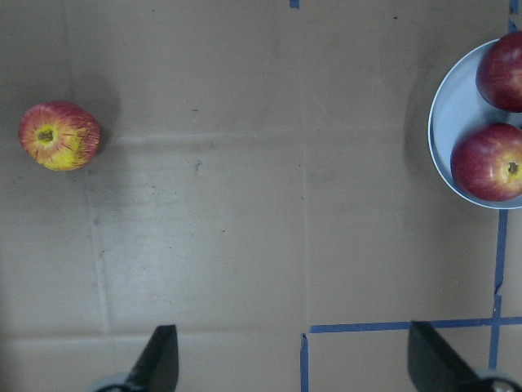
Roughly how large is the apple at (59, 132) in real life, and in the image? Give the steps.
Actual size ≈ 6.8 cm
Opposite edges: (59, 101), (59, 170)
Size in the image = 170 − 101 = 69 px
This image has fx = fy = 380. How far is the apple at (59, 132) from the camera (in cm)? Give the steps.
Depth = focal length × actual size ÷ size in the image = 380 × 6.8 ÷ 69 = 37.4 cm
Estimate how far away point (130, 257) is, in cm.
45.1
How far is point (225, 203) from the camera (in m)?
0.44
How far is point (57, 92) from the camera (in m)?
0.42
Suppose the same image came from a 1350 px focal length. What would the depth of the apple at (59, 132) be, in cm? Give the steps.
Depth = focal length × actual size ÷ size in the image = 1350 × 6.8 ÷ 69 = 133.0 cm
